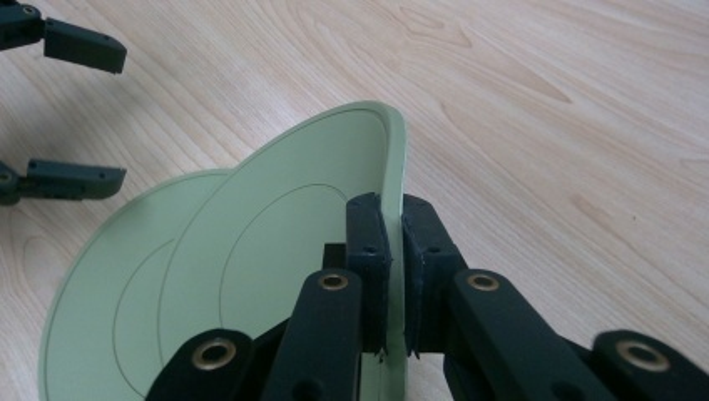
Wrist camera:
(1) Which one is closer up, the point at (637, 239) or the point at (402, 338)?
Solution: The point at (402, 338).
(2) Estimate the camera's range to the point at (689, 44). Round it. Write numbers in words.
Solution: Twenty-two centimetres.
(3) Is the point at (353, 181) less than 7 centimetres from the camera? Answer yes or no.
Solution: No.
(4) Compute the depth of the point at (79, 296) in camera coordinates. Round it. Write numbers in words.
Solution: Twenty centimetres.
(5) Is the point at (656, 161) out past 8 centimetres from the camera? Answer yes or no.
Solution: Yes.
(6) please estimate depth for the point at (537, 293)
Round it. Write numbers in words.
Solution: Eighteen centimetres.
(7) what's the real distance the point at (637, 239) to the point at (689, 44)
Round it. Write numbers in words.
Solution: Fourteen centimetres.
